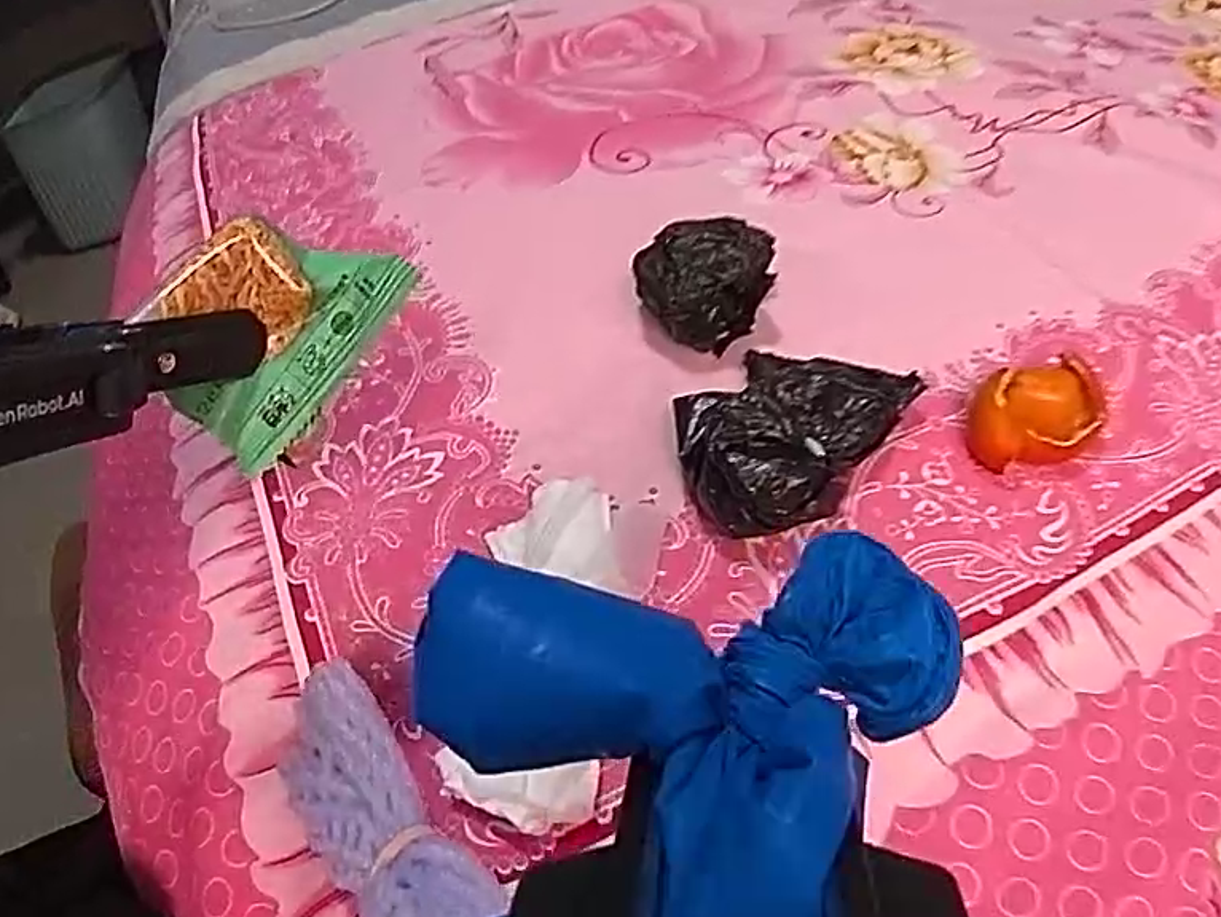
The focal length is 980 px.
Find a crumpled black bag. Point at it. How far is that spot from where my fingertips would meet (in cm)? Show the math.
Where the fingertips would meet: pixel (746, 803), depth ~ 12.9 cm
Crumpled black bag: pixel (708, 279), depth ~ 43.6 cm
Forward = object depth - fingertip depth = 43.6 - 12.9 = 30.7 cm
Right of the fingertips ~ -1.4 cm
Down from the fingertips ~ -15.1 cm
Total distance = sqrt(forward**2 + right**2 + down**2) = sqrt(30.7**2 + (-1.4)**2 + (-15.1)**2) = 34.2 cm
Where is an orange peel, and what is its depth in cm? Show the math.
Location: (1035, 415)
Edges: (1025, 366), (1043, 466)
Size in pixels = sqrt((1043 - 1025)**2 + (466 - 366)**2) = 102 px
Actual size ~ 4.4 cm
Distance = focal length * actual size / size in pixels = 980 * 4.4 / 102 = 42.3 cm
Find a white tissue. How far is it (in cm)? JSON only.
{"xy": [557, 535], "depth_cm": 37.4}
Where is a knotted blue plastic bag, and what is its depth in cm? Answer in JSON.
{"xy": [732, 758], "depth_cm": 11.5}
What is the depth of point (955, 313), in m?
0.484
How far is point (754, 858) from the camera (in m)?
0.105
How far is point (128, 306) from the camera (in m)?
0.559
